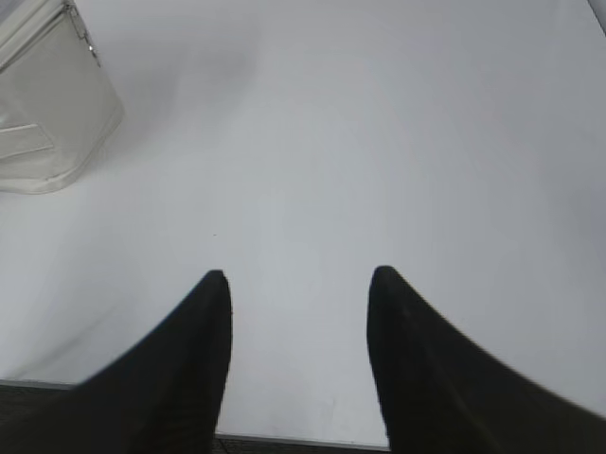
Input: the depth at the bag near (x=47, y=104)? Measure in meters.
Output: 0.395m
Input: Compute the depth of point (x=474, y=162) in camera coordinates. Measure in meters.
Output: 0.448m
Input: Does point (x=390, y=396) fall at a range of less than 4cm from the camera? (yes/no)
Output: no
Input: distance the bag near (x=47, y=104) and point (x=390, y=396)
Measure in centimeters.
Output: 39.8cm
